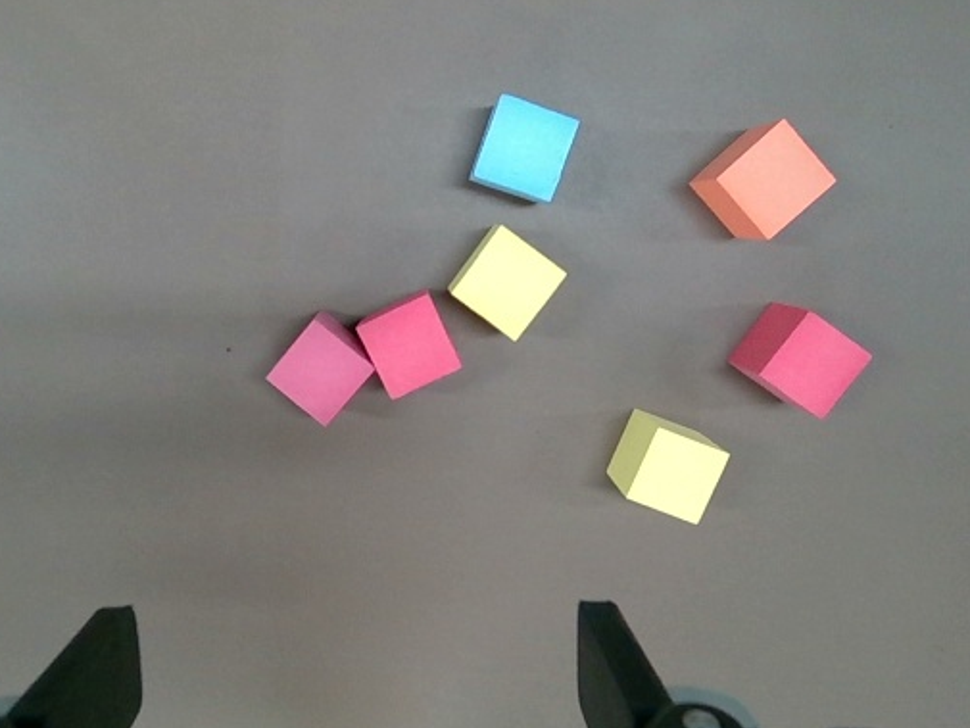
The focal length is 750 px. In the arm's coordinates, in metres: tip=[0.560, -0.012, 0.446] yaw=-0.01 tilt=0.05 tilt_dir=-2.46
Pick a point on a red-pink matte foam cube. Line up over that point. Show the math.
Red-pink matte foam cube: at (406, 339)
Spot straight below the gripper: (407, 350)
Gap right in the image ≈ -0.001 m
Gap up in the image ≈ 0.008 m
Image right, in the arm's axes = (cos(yaw), sin(yaw)) = (cos(-0.01), sin(-0.01)) = (1.000, -0.010)
Image up, in the arm's axes = (-sin(yaw), cos(yaw)) = (0.010, 1.000)
Move = gap right * image right + gap up * image up = -0.001 * (1.000, -0.010) + 0.008 * (0.010, 1.000) = (-0.001, 0.008) m
New position = tip + move = (0.560, -0.012) + (-0.001, 0.008) = (0.559, -0.004) m
Length of the move = sqrt((-0.001)^2 + 0.008^2) = 0.008 m
Lined up already (within 0.02 m)? 0.008 < 0.02, so yes
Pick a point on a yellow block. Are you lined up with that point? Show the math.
Yellow block: at (508, 281)
Spot straight below the gripper: (407, 350)
Gap right in the image ≈ 0.073 m
Gap up in the image ≈ 0.051 m
Image right, in the arm's axes = (cos(yaw), sin(yaw)) = (cos(-0.01), sin(-0.01)) = (1.000, -0.010)
Image up, in the arm's axes = (-sin(yaw), cos(yaw)) = (0.010, 1.000)
Move = gap right * image right + gap up * image up = 0.073 * (1.000, -0.010) + 0.051 * (0.010, 1.000) = (0.074, 0.050) m
New position = tip + move = (0.560, -0.012) + (0.074, 0.050) = (0.634, 0.038) m
Length of the move = sqrt(0.074^2 + 0.050^2) = 0.089 m
Lined up (within 0.02 m)? 0.089 >= 0.02, so no
